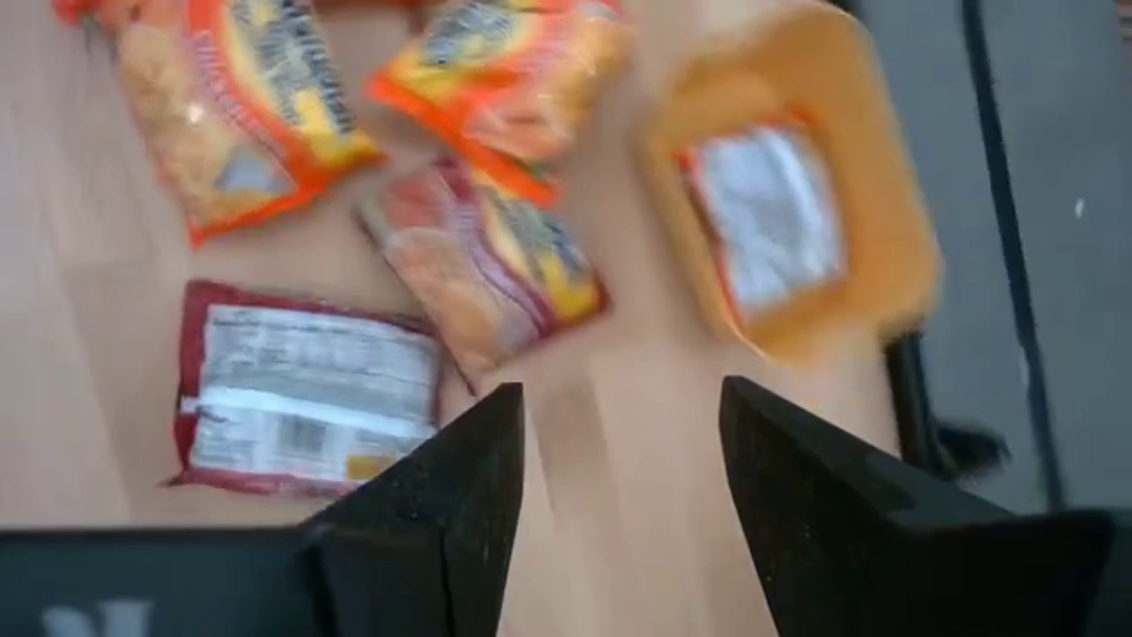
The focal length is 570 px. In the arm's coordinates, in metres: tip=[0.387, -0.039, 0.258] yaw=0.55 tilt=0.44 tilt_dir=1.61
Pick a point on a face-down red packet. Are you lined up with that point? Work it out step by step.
Face-down red packet: at (312, 390)
Going straight down, the gripper lands at: (496, 361)
Gap right in the image ≈ -0.102 m
Gap up in the image ≈ -0.015 m
Image right, in the arm's axes = (cos(yaw), sin(yaw)) = (cos(0.55), sin(0.55)) = (0.853, 0.523)
Image up, in the arm's axes = (-sin(yaw), cos(yaw)) = (-0.523, 0.853)
Move = gap right × image right + gap up × image up = -0.102 × (0.853, 0.523) + (-0.015) × (-0.523, 0.853) = (-0.079, -0.066) m
New position = tip + move = (0.387, -0.039) + (-0.079, -0.066) = (0.308, -0.105) m
Length of the move = √((-0.079)² + (-0.066)²) = 0.103 m
Lined up (within 0.02 m)? 0.103 ≥ 0.02, so no
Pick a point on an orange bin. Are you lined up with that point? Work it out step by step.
Orange bin: at (869, 122)
Going straight down, the gripper lands at: (496, 361)
Gap right in the image ≈ 0.237 m
Gap up in the image ≈ 0.153 m
Image right, in the arm's axes = (cos(yaw), sin(yaw)) = (cos(0.55), sin(0.55)) = (0.853, 0.523)
Image up, in the arm's axes = (-sin(yaw), cos(yaw)) = (-0.523, 0.853)
Move = gap right × image right + gap up × image up = 0.237 × (0.853, 0.523) + 0.153 × (-0.523, 0.853) = (0.122, 0.254) m
New position = tip + move = (0.387, -0.039) + (0.122, 0.254) = (0.509, 0.215) m
Length of the move = √(0.122² + 0.254²) = 0.282 m
Lined up (within 0.02 m)? 0.282 ≥ 0.02, so no
